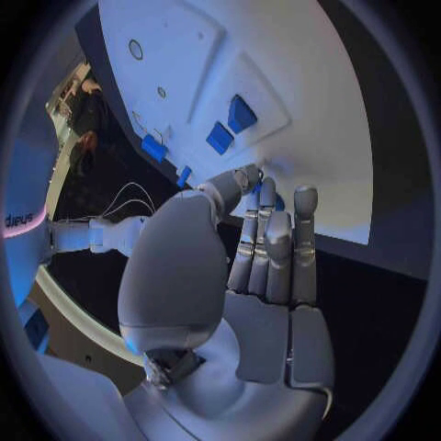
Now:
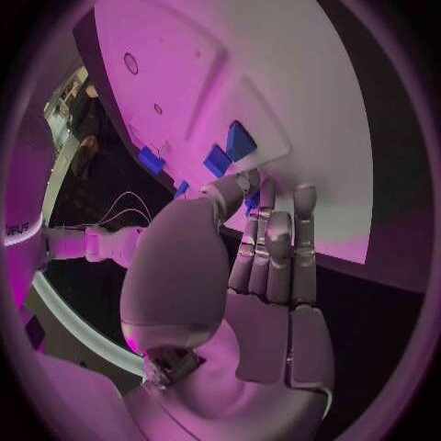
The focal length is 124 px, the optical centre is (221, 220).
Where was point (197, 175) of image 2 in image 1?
[199, 158]
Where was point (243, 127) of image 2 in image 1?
[244, 100]
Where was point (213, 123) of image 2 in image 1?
[215, 101]
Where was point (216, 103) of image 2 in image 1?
[217, 81]
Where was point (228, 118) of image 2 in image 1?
[229, 93]
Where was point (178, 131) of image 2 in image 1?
[181, 113]
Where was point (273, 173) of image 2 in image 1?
[274, 148]
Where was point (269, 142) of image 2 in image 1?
[269, 115]
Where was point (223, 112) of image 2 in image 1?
[224, 89]
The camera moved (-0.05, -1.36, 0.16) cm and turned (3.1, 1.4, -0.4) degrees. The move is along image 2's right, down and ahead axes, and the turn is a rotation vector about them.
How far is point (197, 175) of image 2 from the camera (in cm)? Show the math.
In image 1: (199, 158)
Lens distortion: too large to triangulate
Depth by eye ≈ 21.0 cm
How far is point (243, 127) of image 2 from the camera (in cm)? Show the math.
In image 1: (244, 100)
Lens distortion: too large to triangulate
Depth by eye ≈ 8.0 cm
